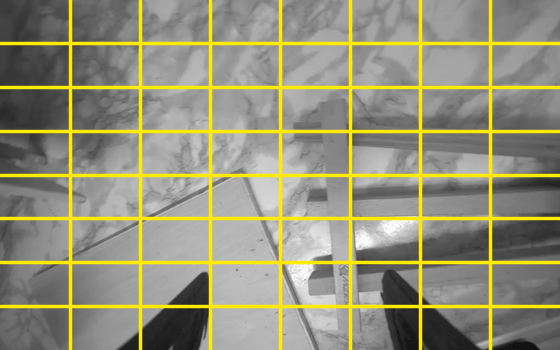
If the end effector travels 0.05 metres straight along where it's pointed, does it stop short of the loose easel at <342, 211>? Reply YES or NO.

YES

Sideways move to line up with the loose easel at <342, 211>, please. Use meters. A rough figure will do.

right 0.04 metres

